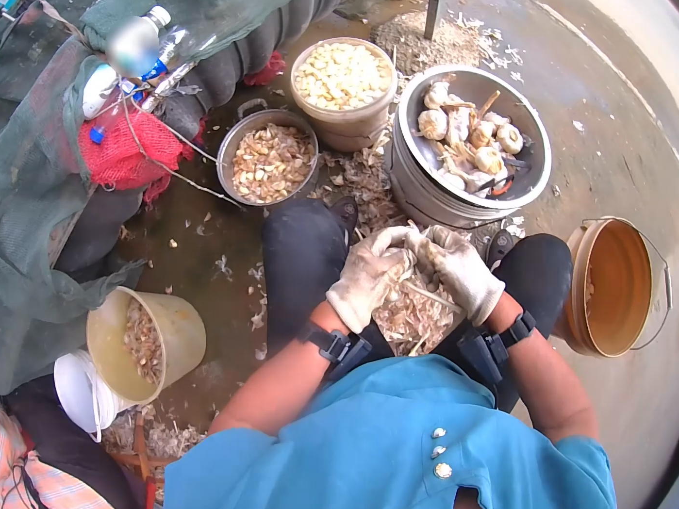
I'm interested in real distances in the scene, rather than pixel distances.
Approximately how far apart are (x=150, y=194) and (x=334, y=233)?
2.572ft

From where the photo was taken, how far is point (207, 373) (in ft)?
2.76

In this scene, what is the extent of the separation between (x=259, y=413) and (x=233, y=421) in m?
0.04

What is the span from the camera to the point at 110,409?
59.0 centimetres

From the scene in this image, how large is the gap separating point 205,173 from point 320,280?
0.76 meters

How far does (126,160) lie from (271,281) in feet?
1.00

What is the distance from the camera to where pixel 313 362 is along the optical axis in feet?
1.08

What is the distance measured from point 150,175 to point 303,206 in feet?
0.95

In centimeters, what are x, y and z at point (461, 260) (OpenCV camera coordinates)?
(14.3, 0.7, 32.7)

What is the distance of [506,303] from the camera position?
303 mm

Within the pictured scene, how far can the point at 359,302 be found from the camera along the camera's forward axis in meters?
0.34

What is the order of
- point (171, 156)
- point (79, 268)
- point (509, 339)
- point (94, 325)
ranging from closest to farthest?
1. point (509, 339)
2. point (171, 156)
3. point (79, 268)
4. point (94, 325)

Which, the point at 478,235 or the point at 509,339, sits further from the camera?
the point at 478,235

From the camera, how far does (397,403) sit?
0.28m

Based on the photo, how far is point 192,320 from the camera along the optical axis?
2.630ft

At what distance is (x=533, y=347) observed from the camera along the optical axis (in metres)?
0.28

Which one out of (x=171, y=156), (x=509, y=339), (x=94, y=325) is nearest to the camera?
(x=509, y=339)

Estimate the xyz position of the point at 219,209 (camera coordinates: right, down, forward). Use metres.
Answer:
(-0.380, -0.146, 0.891)

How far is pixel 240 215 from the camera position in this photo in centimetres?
89.3

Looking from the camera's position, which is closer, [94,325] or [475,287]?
[475,287]

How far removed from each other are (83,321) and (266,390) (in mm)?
682

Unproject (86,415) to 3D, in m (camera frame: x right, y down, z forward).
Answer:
(-0.812, 0.542, 0.600)

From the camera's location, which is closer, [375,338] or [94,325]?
[375,338]
